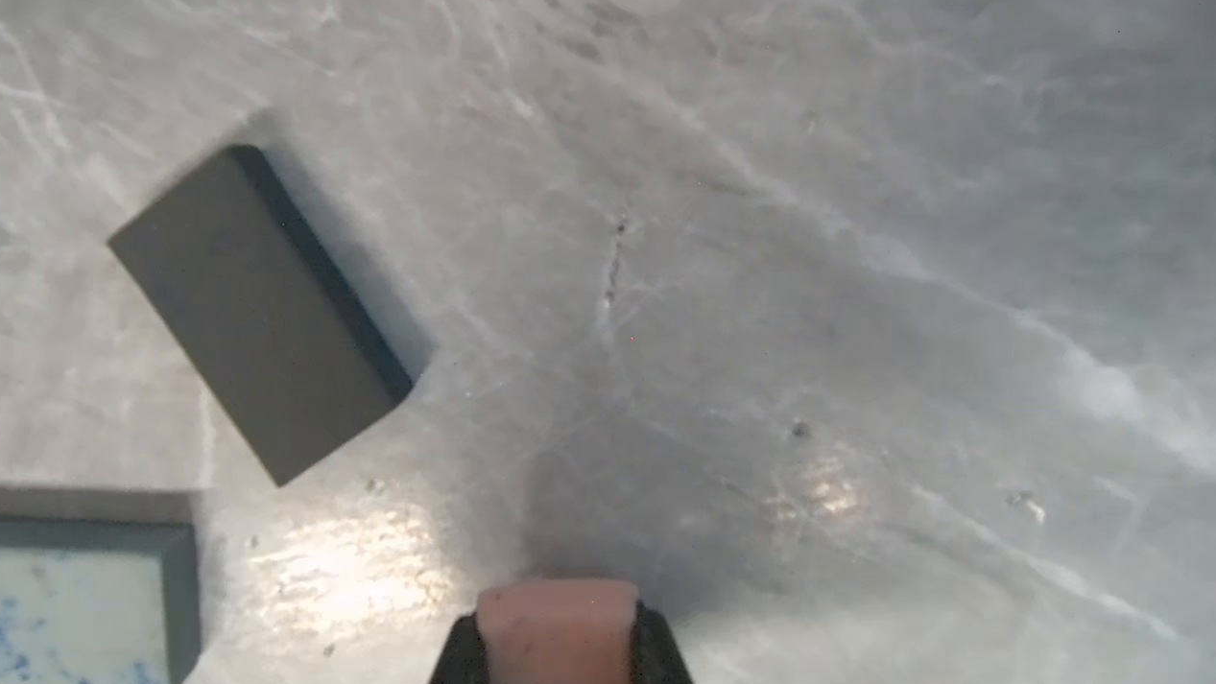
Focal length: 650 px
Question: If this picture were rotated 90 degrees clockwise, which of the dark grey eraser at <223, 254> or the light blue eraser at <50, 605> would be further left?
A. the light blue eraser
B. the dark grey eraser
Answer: A

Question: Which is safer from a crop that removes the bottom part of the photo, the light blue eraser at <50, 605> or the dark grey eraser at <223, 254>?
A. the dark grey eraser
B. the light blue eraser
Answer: A

